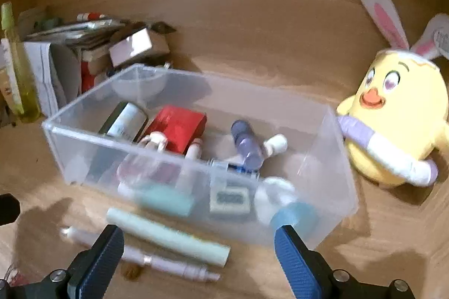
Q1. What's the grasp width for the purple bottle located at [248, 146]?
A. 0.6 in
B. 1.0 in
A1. B.

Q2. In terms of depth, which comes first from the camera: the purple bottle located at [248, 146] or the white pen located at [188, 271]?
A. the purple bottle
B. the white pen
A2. B.

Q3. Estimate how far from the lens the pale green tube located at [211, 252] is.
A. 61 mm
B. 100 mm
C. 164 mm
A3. C.

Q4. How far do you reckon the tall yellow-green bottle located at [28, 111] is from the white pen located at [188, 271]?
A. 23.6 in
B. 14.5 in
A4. B.

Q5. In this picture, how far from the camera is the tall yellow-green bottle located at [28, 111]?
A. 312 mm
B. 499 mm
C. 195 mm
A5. A.

